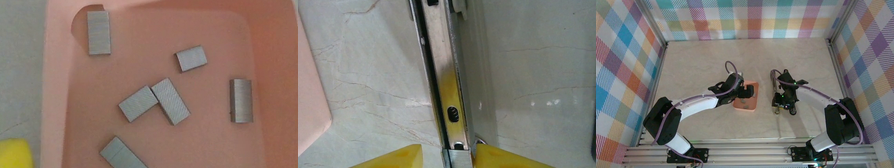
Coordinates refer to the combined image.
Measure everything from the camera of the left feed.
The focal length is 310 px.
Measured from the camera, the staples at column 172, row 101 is 180 millimeters away.
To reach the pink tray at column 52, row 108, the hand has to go left.
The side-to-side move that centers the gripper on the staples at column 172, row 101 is 7 millimeters to the left.
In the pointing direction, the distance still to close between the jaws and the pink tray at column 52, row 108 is 49 millimeters.
